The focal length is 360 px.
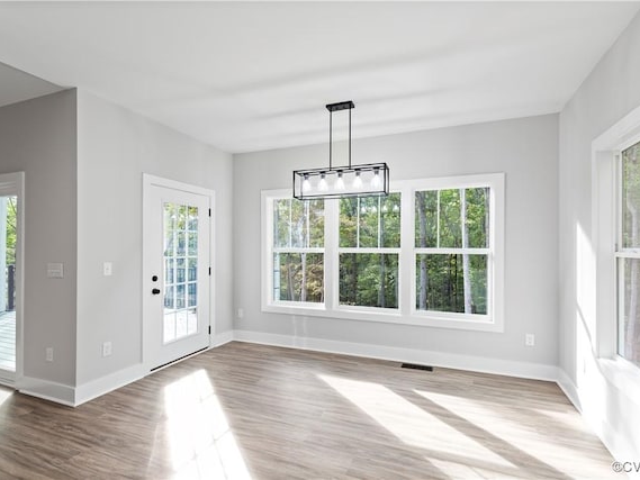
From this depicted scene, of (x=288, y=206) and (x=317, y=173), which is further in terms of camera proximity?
(x=288, y=206)

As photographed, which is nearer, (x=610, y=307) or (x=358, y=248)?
(x=610, y=307)

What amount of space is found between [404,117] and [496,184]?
124 cm

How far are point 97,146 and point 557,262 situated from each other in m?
4.60

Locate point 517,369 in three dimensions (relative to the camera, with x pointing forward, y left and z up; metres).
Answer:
(3.78, -2.08, -1.36)

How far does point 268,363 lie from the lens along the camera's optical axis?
4.18m

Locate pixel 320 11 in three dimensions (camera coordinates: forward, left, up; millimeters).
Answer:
(2092, 0, 1325)

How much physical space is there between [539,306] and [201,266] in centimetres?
394

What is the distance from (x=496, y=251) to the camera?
389 centimetres

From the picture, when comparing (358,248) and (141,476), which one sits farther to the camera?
(358,248)

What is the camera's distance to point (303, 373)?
385cm

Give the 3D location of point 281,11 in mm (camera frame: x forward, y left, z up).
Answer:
(2093, 221, 1325)

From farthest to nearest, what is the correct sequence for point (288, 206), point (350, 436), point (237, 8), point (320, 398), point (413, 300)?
1. point (288, 206)
2. point (413, 300)
3. point (320, 398)
4. point (350, 436)
5. point (237, 8)

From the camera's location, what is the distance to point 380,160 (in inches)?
173

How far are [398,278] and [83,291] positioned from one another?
3256mm

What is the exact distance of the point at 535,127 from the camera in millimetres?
3735

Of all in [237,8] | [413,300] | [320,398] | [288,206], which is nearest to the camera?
[237,8]

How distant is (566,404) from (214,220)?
4.30m

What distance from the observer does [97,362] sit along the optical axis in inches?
129

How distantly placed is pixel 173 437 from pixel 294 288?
8.72 feet

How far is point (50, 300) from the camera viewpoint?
324cm

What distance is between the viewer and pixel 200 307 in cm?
466

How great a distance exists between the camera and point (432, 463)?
2264 mm
